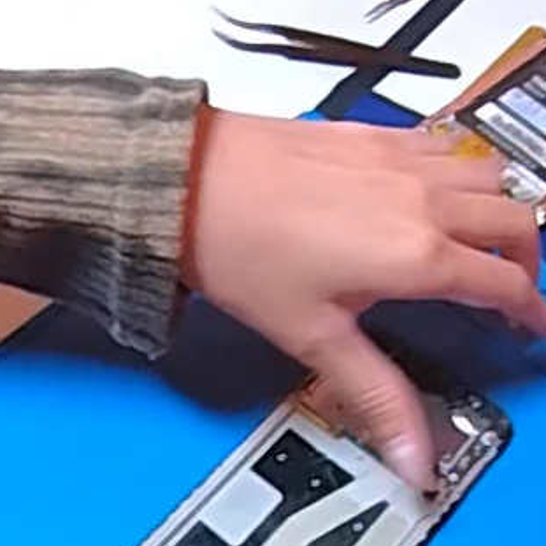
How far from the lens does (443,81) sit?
1.575 ft

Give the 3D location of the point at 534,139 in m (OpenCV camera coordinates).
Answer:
(0.114, -0.058, 0.443)

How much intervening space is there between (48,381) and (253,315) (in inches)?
4.34

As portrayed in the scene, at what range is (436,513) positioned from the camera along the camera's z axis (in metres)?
0.342

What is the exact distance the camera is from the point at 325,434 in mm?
363

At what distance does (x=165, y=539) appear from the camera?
341 mm

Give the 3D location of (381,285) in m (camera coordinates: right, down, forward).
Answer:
(0.033, 0.004, 0.307)

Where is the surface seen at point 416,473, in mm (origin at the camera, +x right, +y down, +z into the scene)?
(46, 64, 325)

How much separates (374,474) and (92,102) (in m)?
0.157

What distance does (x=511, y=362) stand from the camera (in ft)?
1.245

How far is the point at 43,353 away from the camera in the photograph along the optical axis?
39.1 centimetres

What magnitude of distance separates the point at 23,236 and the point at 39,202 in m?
0.018

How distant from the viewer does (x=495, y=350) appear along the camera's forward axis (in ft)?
1.257

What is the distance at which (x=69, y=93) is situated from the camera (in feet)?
0.969

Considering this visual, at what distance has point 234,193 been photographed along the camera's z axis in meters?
0.295
